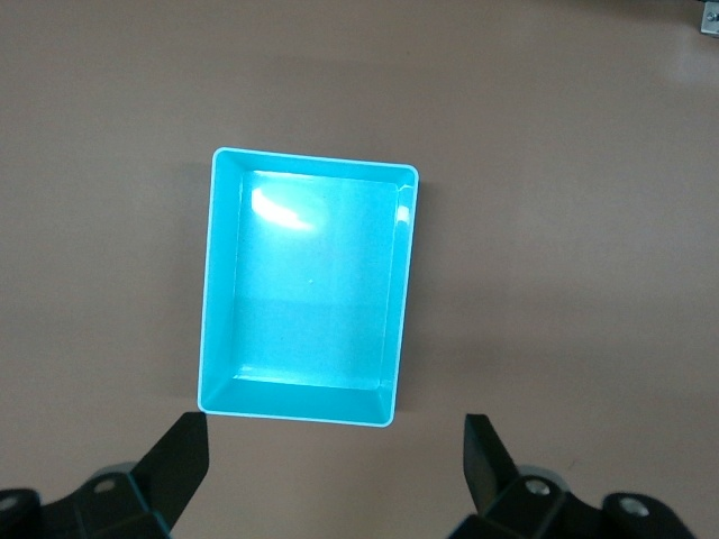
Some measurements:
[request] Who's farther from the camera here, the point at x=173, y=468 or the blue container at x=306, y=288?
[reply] blue container at x=306, y=288
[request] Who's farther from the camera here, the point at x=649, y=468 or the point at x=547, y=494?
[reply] point at x=649, y=468
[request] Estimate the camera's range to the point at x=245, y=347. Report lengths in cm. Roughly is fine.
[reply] 63
